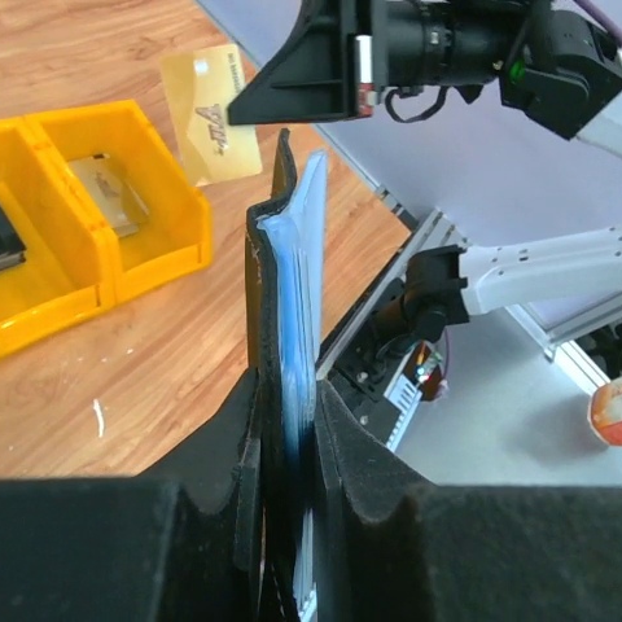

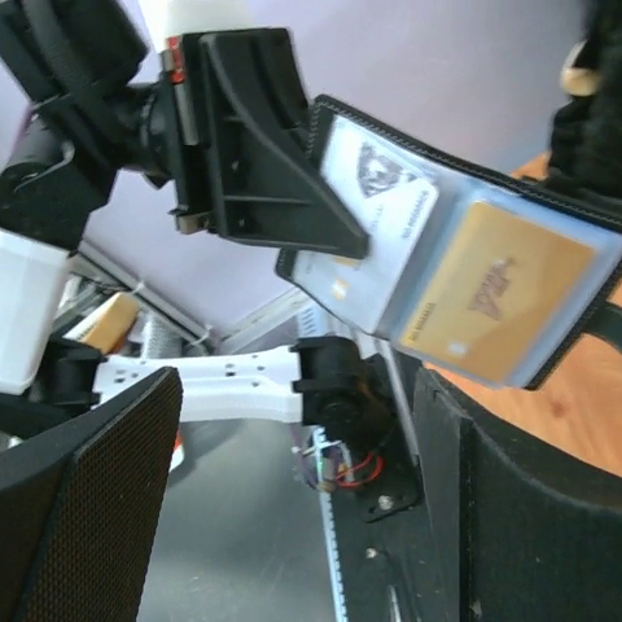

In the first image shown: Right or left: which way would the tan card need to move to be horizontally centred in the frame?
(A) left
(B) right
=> B
